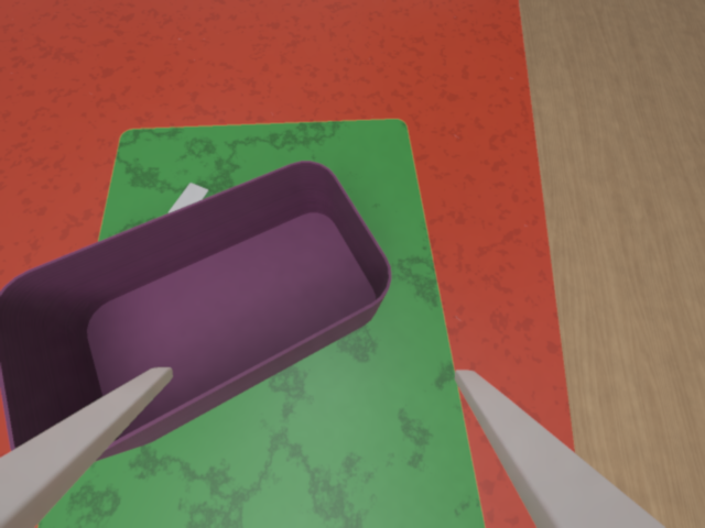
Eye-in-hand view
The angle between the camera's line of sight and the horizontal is 69 degrees.
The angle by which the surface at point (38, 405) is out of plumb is 0 degrees.
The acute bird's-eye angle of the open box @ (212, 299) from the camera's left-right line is 29 degrees.
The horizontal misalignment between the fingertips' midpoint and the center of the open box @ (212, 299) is 87 millimetres.
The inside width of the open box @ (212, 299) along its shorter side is 109 millimetres.
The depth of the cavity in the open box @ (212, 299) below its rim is 68 millimetres.
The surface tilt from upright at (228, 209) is 0 degrees.
